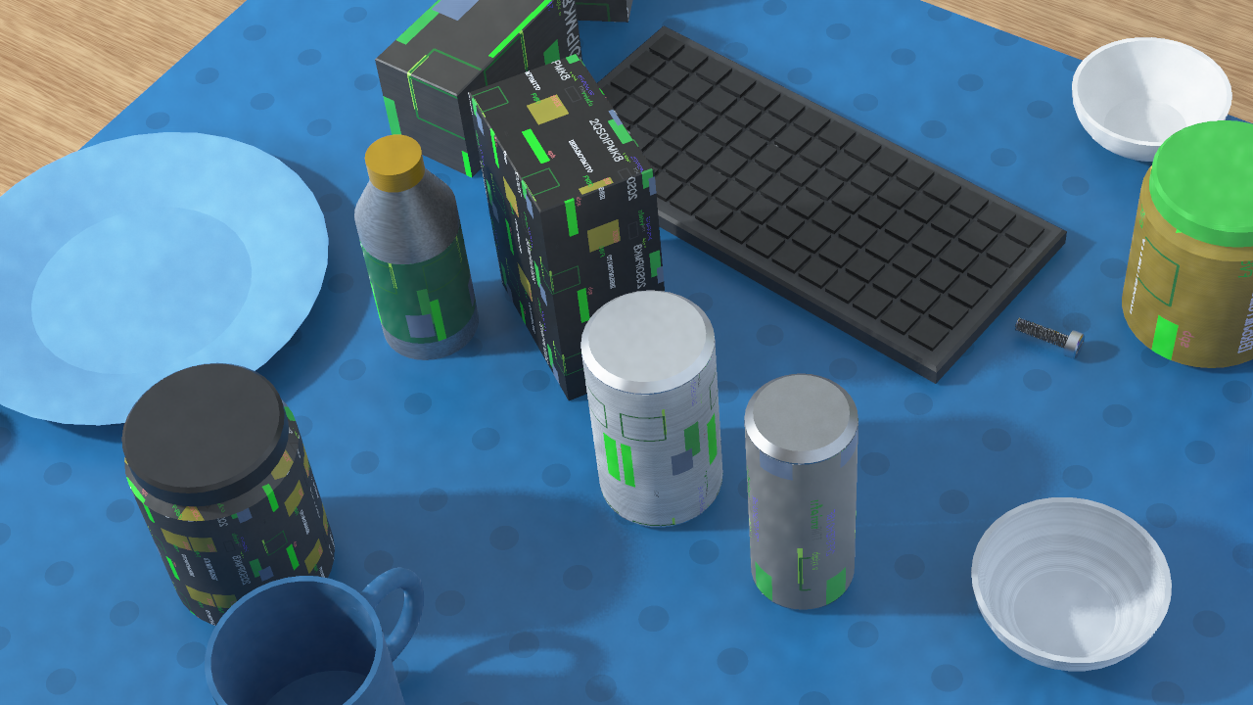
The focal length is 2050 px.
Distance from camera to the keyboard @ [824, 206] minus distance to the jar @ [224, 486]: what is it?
23 centimeters
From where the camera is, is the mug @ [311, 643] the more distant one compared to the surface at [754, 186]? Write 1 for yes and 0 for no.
0
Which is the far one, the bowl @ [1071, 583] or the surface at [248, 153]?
The surface at [248, 153]
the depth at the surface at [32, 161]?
223 centimeters
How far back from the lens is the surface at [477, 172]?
126 centimeters
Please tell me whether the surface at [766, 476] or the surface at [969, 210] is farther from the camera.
The surface at [969, 210]
